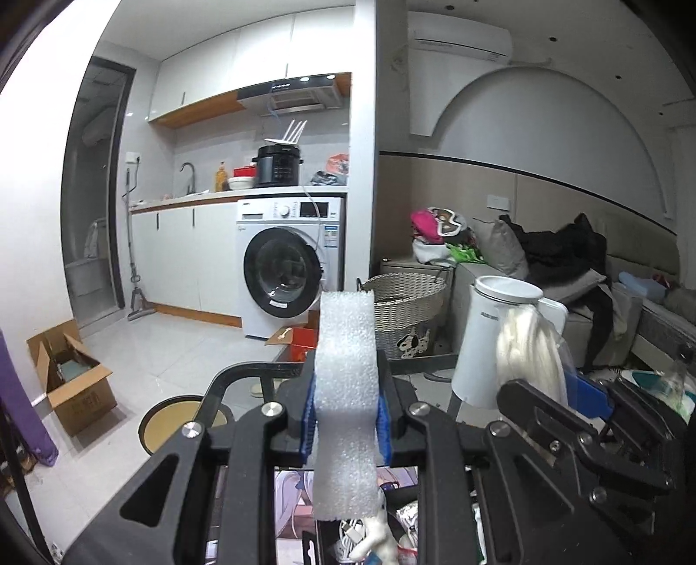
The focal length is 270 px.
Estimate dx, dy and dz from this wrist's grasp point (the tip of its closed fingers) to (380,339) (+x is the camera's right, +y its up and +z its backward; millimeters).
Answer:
(156, -192, -1059)

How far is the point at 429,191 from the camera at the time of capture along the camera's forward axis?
1.72 metres

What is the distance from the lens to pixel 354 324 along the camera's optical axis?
0.354ft

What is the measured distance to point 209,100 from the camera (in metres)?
1.45

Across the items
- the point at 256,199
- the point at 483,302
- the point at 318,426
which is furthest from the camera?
the point at 256,199

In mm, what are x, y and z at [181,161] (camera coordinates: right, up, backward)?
(-1532, 1191, -1936)

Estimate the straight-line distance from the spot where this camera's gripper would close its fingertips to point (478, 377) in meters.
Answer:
0.40

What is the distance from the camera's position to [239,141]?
183.1 cm

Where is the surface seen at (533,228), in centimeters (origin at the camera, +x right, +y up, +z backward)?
(141.7, 46.0, -163.2)

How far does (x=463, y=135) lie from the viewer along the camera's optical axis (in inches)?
62.23

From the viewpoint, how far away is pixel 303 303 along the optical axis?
53.89 inches

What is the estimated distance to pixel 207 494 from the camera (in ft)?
0.17

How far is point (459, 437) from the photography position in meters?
0.06

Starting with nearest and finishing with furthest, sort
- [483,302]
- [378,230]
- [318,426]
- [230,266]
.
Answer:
[318,426], [483,302], [230,266], [378,230]

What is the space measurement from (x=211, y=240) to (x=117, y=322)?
1100 mm

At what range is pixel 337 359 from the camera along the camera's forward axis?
3.75 inches

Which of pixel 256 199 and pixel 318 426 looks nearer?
pixel 318 426

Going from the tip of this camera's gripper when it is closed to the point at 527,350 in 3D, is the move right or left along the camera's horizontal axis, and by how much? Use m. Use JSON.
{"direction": "right", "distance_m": 0.081}

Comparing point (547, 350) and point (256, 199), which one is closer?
point (547, 350)

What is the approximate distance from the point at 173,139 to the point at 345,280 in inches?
86.72

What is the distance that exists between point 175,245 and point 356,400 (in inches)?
78.36

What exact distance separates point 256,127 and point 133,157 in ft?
3.66

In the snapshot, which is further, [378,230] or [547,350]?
[378,230]

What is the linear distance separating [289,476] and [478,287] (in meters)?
0.42

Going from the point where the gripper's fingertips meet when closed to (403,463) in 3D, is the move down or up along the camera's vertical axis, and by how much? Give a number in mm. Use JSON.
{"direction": "down", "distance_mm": 18}

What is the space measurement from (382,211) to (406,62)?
1.25m

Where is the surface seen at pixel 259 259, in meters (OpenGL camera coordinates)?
(-0.480, 0.162, -1.425)
